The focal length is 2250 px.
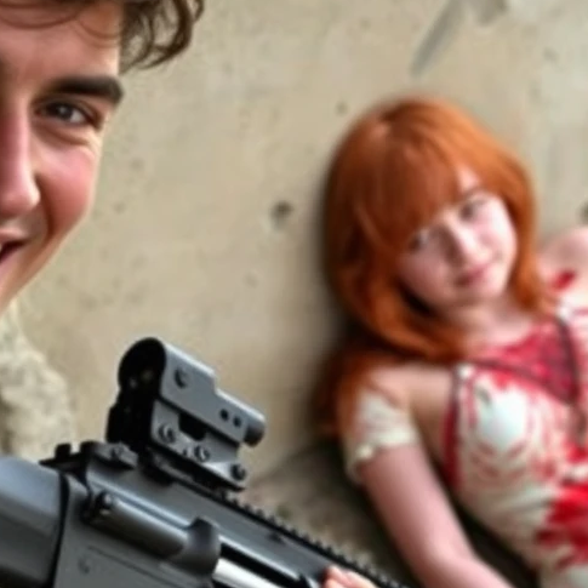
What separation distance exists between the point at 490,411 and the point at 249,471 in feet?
1.21

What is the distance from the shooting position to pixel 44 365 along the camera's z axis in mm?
2655

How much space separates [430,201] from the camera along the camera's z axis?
3120 millimetres

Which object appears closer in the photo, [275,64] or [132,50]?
[132,50]

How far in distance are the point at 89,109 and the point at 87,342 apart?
4.35ft

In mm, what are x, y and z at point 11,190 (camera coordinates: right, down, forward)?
(-196, -71, 1556)

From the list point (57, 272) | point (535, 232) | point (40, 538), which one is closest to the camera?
point (40, 538)

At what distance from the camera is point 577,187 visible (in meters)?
3.68

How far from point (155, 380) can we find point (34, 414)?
2.82 ft

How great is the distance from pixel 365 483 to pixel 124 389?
1.43m

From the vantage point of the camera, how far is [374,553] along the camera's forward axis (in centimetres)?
319

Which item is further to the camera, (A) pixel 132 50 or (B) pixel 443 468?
(B) pixel 443 468

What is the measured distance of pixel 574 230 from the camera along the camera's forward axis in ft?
11.6

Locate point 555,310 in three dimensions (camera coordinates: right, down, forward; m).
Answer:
(0.38, 0.02, 3.27)

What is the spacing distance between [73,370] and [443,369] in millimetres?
559

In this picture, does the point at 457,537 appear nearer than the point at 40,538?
No

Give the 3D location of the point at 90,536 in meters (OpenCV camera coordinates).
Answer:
(-0.15, 0.18, 1.64)

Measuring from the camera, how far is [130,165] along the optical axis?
2.92m

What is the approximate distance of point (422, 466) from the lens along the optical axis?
3148 millimetres

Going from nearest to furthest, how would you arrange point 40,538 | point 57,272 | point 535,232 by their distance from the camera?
point 40,538, point 57,272, point 535,232

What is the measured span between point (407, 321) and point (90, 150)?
5.24 ft

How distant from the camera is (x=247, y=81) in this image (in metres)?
3.06

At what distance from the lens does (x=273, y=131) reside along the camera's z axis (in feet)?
10.3
